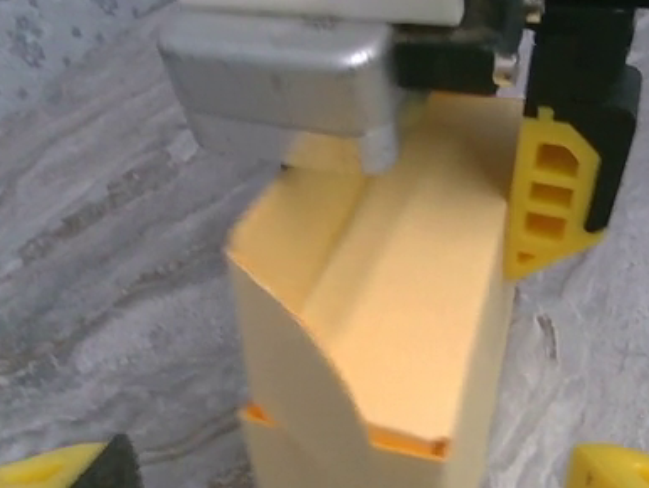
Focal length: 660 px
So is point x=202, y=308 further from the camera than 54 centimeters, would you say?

Nope

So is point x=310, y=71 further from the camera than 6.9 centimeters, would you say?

Yep

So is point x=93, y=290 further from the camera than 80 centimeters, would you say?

Nope

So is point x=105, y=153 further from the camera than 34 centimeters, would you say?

Yep

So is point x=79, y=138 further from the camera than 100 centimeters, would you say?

Nope

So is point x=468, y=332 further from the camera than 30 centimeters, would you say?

Nope

